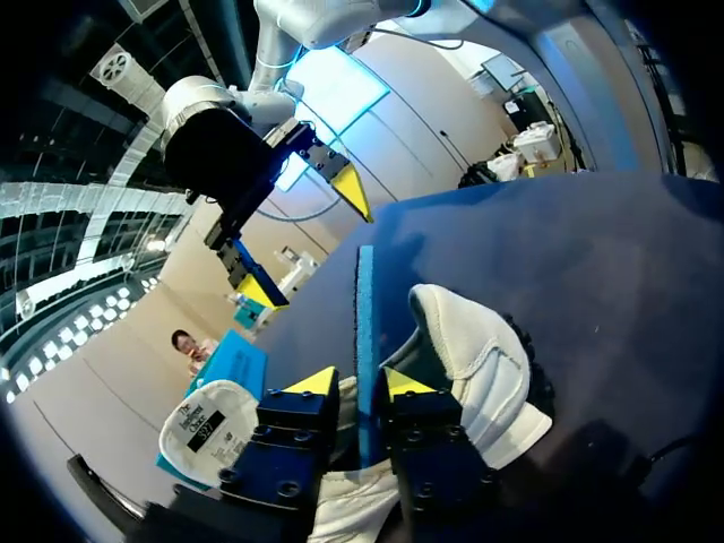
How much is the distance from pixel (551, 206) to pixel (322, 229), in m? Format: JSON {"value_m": 2.034}
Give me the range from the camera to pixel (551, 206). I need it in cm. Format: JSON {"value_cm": 21.8}
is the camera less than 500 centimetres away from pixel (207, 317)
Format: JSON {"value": true}
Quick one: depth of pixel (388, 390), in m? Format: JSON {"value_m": 0.089}
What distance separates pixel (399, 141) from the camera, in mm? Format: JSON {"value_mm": 1968}
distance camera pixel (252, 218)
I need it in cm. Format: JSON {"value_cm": 200.4}
